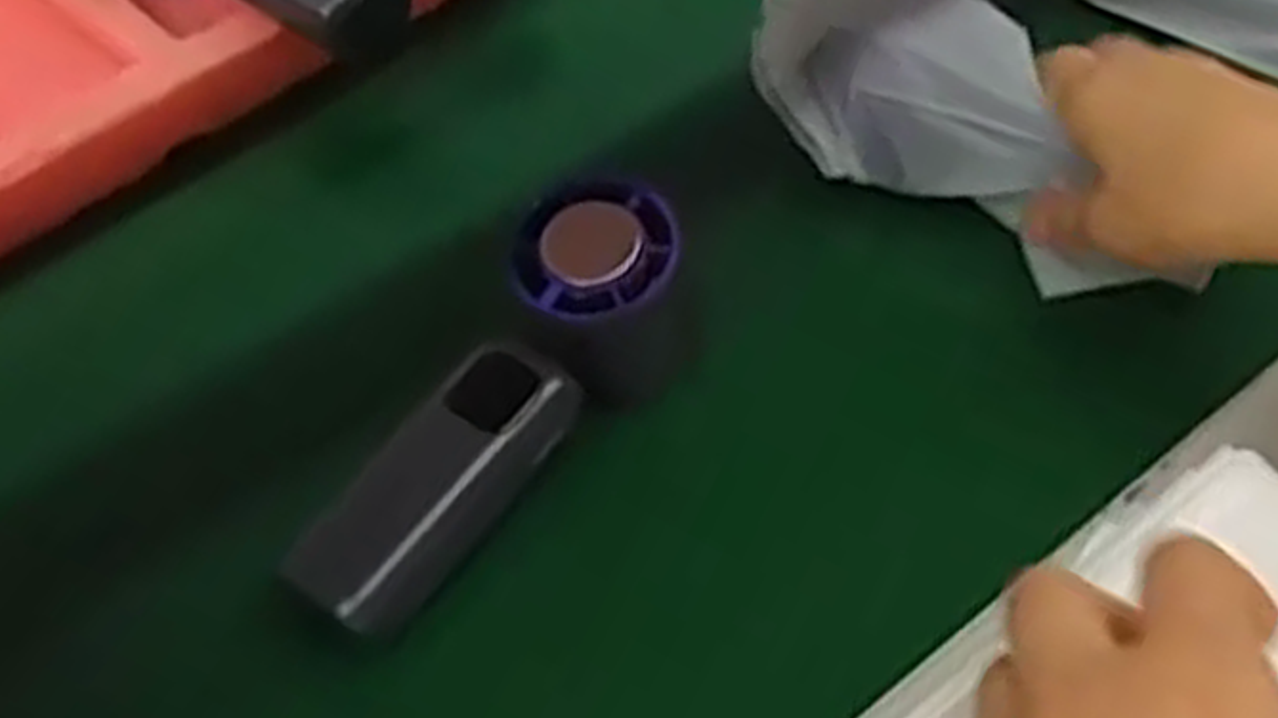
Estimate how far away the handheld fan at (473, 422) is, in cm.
44.5
